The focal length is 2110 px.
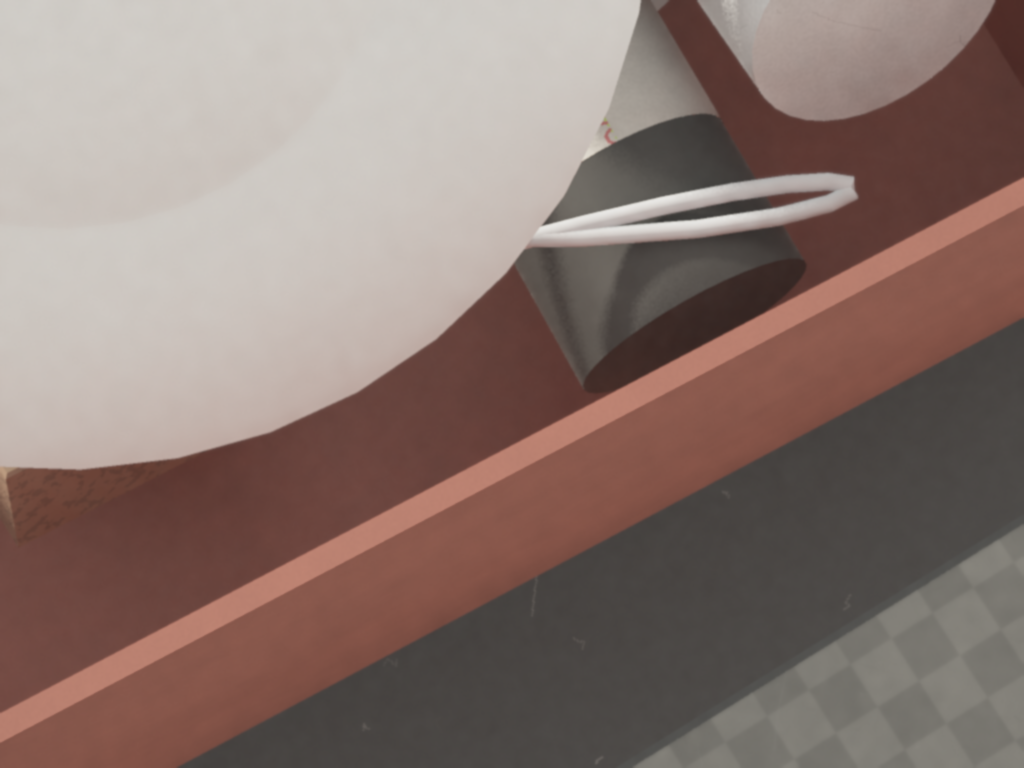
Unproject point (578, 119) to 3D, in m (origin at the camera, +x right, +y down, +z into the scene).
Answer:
(0.014, -0.055, 0.440)

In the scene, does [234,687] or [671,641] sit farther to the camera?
[671,641]

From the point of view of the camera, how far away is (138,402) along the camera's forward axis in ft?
1.499

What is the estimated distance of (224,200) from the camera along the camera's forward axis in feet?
1.475

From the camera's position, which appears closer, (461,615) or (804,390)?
(804,390)

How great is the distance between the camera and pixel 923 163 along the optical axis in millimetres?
577

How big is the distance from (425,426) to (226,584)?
6.7 cm

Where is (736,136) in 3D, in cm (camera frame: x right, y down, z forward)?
(6.1, -6.8, 57.9)

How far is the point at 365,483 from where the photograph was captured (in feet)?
1.830

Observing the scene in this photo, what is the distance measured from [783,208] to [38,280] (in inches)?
6.44

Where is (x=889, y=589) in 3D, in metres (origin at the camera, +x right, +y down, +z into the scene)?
(0.099, 0.054, 0.554)

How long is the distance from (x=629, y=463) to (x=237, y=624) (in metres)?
0.102

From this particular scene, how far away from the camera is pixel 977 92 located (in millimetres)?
581

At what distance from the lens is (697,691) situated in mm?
549

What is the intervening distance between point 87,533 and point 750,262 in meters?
0.196

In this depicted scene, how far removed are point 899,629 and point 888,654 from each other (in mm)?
18

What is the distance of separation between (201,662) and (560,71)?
140mm

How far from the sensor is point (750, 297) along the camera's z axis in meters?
0.498

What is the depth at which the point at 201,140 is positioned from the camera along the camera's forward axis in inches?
17.49

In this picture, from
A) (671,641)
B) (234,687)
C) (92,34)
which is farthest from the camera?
(671,641)

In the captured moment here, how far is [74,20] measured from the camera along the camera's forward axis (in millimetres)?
430

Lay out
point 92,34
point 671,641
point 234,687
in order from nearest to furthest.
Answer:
point 92,34, point 234,687, point 671,641
